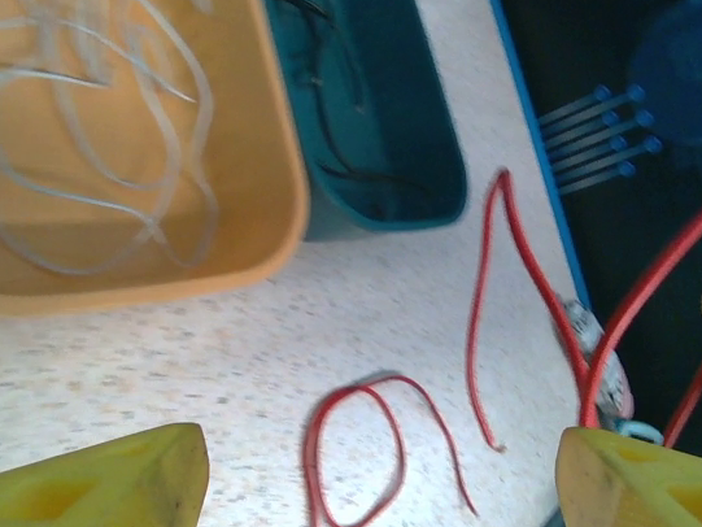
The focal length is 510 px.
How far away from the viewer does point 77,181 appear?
22.5 centimetres

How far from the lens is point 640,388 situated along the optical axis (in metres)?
0.664

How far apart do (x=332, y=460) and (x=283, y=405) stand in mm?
46

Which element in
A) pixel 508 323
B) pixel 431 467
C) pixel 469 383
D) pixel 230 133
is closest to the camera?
pixel 230 133

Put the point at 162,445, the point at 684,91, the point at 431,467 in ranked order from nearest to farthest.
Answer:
the point at 162,445 < the point at 431,467 < the point at 684,91

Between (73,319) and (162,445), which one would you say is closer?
(162,445)

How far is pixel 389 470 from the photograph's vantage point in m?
0.318

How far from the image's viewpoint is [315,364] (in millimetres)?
300

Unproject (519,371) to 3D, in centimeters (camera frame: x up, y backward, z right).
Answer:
(-10.5, -47.9, 16.3)

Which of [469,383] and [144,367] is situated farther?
[469,383]

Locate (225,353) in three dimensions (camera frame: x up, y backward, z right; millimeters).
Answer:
(-46, -258, -63)

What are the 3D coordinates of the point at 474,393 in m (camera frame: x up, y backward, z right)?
(-0.107, -0.410, 0.102)

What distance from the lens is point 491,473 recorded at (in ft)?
1.305

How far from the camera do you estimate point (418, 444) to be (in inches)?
13.58

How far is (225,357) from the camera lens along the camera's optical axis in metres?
0.258

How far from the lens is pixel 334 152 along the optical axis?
1.180 ft

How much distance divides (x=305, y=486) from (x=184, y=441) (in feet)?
0.672

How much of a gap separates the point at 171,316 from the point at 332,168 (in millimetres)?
161

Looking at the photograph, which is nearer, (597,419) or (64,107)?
(64,107)

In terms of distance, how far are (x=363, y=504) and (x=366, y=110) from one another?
28.0 centimetres

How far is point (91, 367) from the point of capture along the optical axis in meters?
0.212

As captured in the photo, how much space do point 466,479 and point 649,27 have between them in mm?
618

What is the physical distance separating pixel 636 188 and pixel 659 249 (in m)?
0.087
